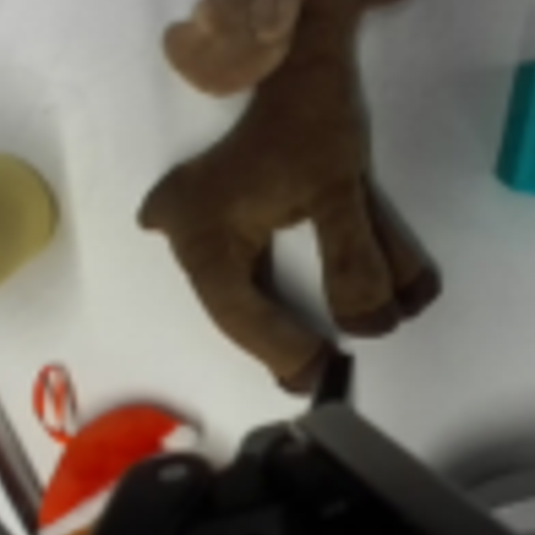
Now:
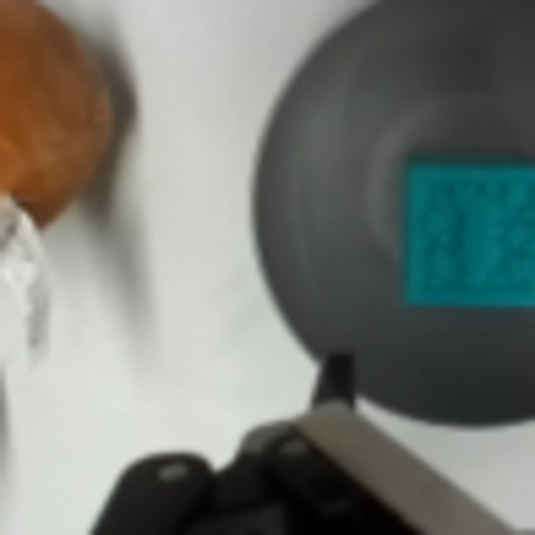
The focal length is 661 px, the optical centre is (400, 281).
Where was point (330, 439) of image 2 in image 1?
on the gripper
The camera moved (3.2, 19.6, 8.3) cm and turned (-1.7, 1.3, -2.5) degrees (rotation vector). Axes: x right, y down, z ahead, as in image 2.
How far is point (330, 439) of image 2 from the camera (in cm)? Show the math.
Match in image 1: it moves with the camera, so can't triangulate
Depth by eye ≈ 10.4 cm
